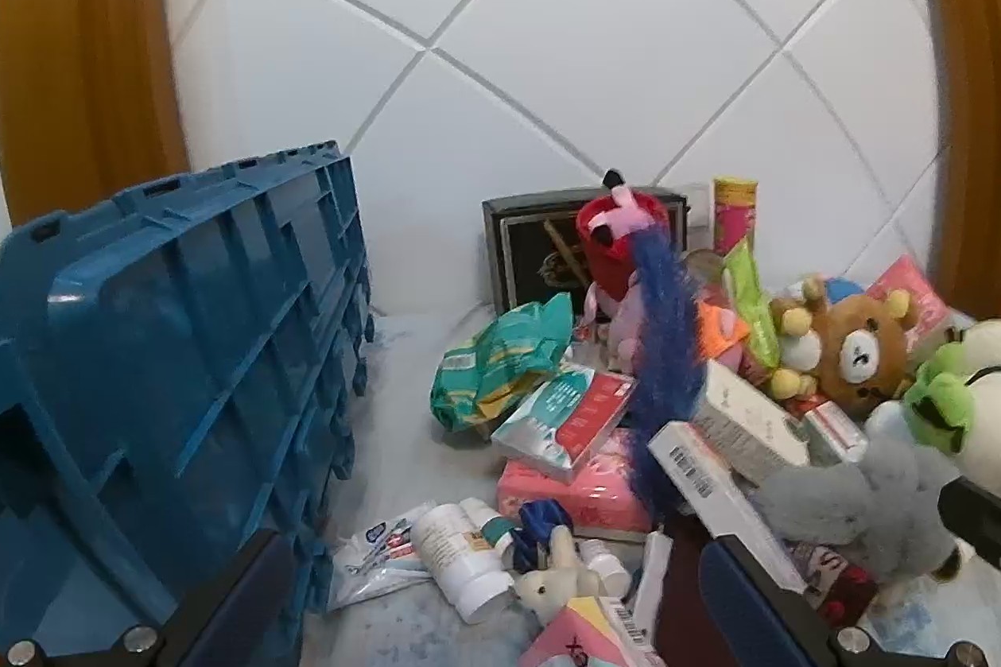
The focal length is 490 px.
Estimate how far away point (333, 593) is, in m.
0.326
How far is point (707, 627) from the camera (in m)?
0.223
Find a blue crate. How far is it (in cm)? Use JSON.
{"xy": [75, 446], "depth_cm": 10.0}
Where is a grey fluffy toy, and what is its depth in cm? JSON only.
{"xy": [874, 507], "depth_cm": 23.7}
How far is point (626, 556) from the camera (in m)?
0.336
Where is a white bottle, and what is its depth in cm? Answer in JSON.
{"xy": [467, 571], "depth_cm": 30.1}
